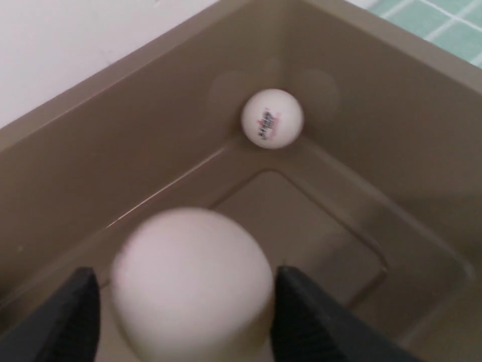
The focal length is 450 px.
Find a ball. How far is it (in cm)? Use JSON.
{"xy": [271, 112], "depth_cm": 30.8}
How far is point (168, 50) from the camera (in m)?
0.251
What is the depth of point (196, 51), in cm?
26.1
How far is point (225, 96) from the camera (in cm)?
29.9
